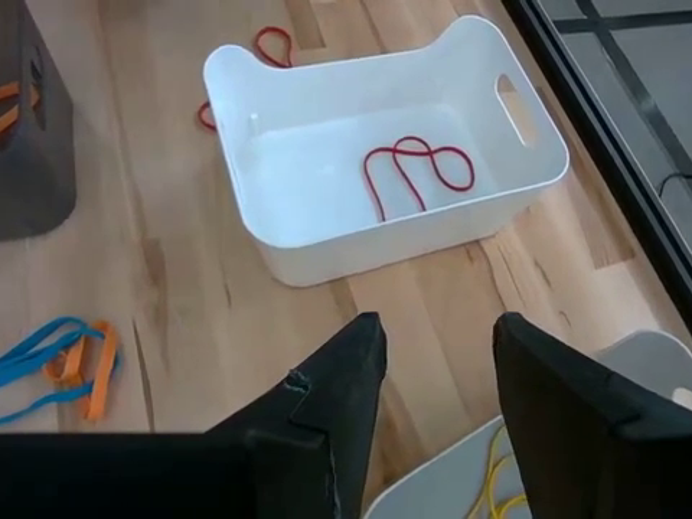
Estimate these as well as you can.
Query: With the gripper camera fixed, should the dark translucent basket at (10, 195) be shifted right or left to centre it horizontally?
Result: Right
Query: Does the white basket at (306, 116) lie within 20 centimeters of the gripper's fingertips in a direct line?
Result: Nope
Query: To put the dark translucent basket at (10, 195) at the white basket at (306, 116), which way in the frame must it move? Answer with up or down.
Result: Up
